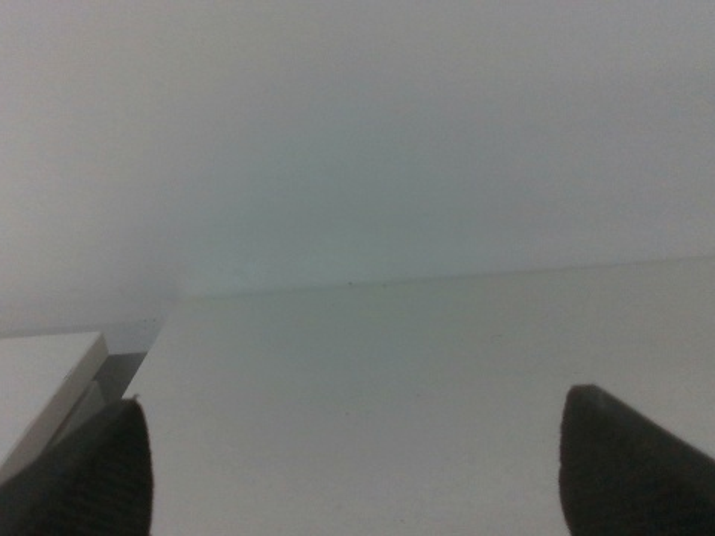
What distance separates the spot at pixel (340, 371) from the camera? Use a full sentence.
Along the camera's viewing axis, the spot at pixel (340, 371) is 52.3 centimetres out.
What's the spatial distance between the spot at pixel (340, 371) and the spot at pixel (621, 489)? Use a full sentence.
The actual distance between the spot at pixel (340, 371) and the spot at pixel (621, 489) is close to 43.3 centimetres.
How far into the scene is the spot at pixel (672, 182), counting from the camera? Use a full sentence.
The spot at pixel (672, 182) sits 62.9 centimetres from the camera.
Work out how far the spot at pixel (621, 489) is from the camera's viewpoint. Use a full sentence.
Relative to the camera, the spot at pixel (621, 489) sits at a depth of 9.6 centimetres.
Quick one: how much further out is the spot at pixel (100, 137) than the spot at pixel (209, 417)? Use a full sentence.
The spot at pixel (100, 137) sits deeper in the scene than the spot at pixel (209, 417), by 13.0 centimetres.
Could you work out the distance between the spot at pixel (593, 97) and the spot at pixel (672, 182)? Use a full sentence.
Measured in 3D, the distance from the spot at pixel (593, 97) to the spot at pixel (672, 182) is 11.3 centimetres.
